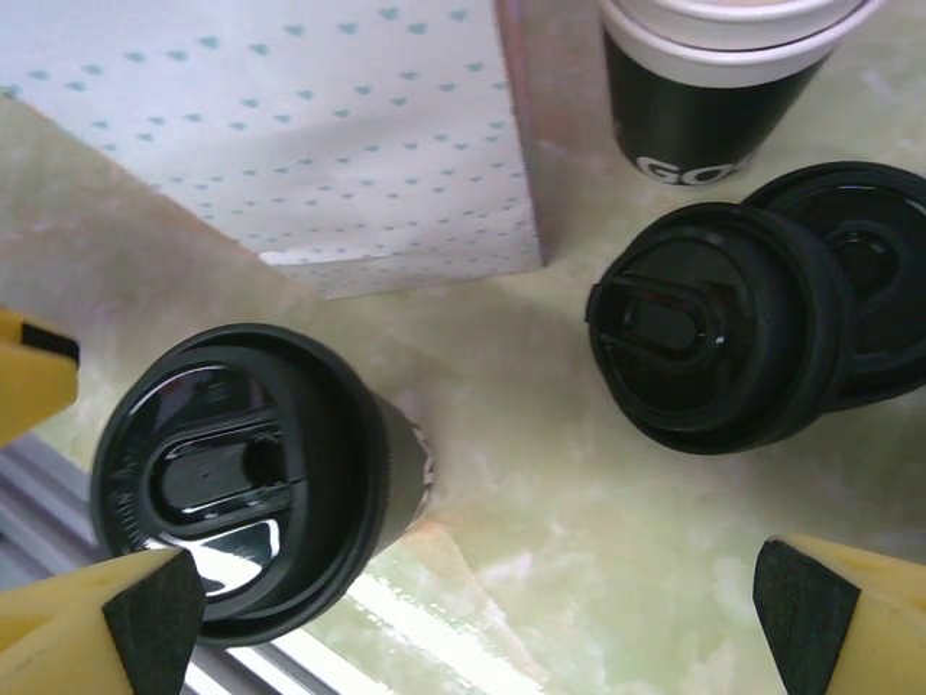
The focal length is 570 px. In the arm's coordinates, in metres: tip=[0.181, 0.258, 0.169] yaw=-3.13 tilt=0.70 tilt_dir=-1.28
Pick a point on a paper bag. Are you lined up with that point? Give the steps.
Paper bag: pixel (339, 136)
Going straight down, the gripper lands at: (562, 515)
Error right in the picture ≈ -0.040 m
Error up in the picture ≈ 0.103 m
Picture right, in the arm's axes = (cos(yaw), sin(yaw)) = (cos(-3.13), sin(-3.13)) = (-1.000, -0.012)
Picture up, in the arm's axes = (-sin(yaw), cos(yaw)) = (0.012, -1.000)
Move = error right × picture right + error up × picture up = -0.040 × (-1.000, -0.012) + 0.103 × (0.012, -1.000) = (0.041, -0.103) m
Target = tip + move = (0.181, 0.258) + (0.041, -0.103) = (0.222, 0.155) m
Length of the move = √(0.041² + (-0.103)²) = 0.111 m
Lined up (within 0.02 m)? 0.111 ≥ 0.02, so no
